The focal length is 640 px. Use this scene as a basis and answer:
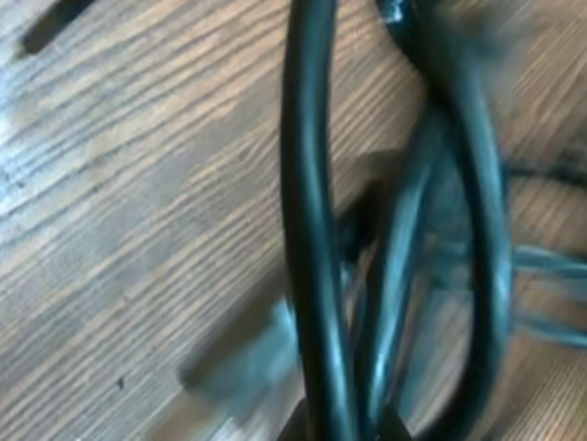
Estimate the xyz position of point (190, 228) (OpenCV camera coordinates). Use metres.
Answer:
(-0.043, 0.003, 0.280)

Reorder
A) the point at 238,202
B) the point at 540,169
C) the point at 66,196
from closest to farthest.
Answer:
1. the point at 66,196
2. the point at 238,202
3. the point at 540,169

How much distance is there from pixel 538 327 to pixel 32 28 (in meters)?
0.30

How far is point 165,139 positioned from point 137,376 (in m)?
0.10

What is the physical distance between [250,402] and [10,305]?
0.10m

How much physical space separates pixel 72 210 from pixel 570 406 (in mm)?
295

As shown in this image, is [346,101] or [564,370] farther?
[564,370]

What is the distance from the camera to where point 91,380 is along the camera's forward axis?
26.0cm

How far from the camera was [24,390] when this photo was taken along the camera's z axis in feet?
0.82

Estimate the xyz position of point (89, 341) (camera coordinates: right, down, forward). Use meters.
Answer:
(-0.078, 0.047, 0.260)

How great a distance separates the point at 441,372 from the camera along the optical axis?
1.104 ft

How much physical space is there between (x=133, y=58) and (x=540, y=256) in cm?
24.6

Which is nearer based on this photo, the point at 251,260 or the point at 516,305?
the point at 251,260

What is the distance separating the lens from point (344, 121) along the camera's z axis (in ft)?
1.03

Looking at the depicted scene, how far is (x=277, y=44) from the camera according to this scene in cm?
30.2

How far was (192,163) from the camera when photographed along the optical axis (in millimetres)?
282

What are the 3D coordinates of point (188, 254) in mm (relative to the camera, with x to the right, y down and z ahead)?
(-43, 14, 279)

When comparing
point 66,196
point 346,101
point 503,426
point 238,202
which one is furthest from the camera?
point 503,426

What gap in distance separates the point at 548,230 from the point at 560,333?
0.201ft

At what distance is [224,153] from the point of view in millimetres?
288

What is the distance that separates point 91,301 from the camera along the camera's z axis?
0.26 metres

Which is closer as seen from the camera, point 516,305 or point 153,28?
point 153,28

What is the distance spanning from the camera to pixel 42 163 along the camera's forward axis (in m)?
0.26
